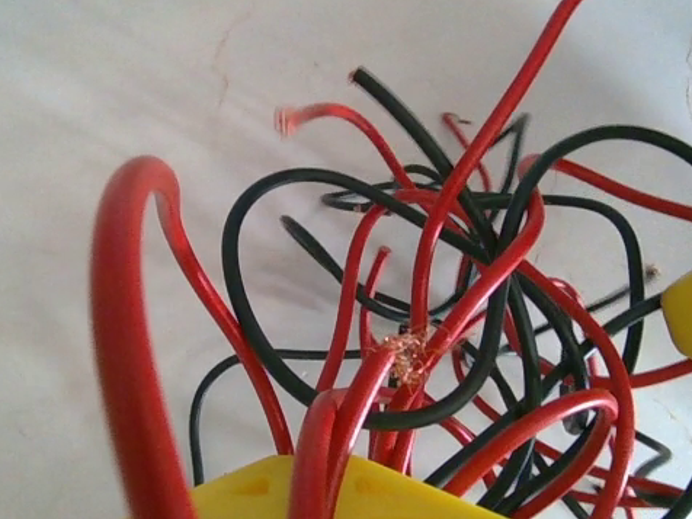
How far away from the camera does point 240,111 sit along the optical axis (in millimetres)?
230

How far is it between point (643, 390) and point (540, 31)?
19.1 centimetres

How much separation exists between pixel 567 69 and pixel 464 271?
0.146 meters

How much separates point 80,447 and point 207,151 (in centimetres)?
11.5

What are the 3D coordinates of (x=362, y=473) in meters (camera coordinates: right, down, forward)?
(0.002, 0.032, 0.084)

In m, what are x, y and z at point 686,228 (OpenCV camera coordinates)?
(0.175, -0.016, 0.306)

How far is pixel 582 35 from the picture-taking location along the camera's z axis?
32.8cm

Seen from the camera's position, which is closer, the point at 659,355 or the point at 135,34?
the point at 135,34

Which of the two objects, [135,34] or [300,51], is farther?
[300,51]

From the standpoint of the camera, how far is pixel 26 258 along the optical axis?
181 millimetres

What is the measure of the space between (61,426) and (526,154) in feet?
0.757

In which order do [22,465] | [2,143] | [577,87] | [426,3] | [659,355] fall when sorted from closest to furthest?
[22,465]
[2,143]
[659,355]
[426,3]
[577,87]

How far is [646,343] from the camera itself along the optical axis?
0.270 metres

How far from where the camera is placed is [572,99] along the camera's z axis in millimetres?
307

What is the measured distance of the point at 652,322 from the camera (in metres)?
0.276

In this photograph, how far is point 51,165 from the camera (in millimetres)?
194

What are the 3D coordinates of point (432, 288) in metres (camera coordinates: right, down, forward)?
(0.035, 0.012, 0.237)

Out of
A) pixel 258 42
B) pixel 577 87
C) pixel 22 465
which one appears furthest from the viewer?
pixel 577 87

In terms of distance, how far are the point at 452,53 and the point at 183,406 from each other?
0.209 metres

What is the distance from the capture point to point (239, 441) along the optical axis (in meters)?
0.187

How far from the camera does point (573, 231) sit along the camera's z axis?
276 millimetres

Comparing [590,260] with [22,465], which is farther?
[590,260]

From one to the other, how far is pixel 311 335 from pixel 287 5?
5.93 inches
